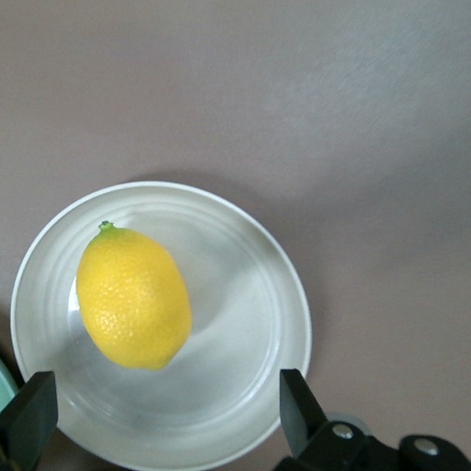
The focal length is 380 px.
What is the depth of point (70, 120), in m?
0.259
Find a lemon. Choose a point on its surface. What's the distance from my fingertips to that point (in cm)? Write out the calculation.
Where the fingertips would meet: at (168, 375), depth ≈ 16.4 cm
Lemon: at (134, 296), depth ≈ 20.7 cm
Ahead = object depth − fingertip depth = 20.7 − 16.4 = 4.3 cm
Right of the fingertips ≈ -2.1 cm
Down from the fingertips ≈ -2.7 cm
Total distance = √(ahead² + right² + down²) = √(4.3² + (-2.1)² + (-2.7)²) = 5.5 cm
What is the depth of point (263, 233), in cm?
23.6
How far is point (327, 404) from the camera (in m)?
0.262
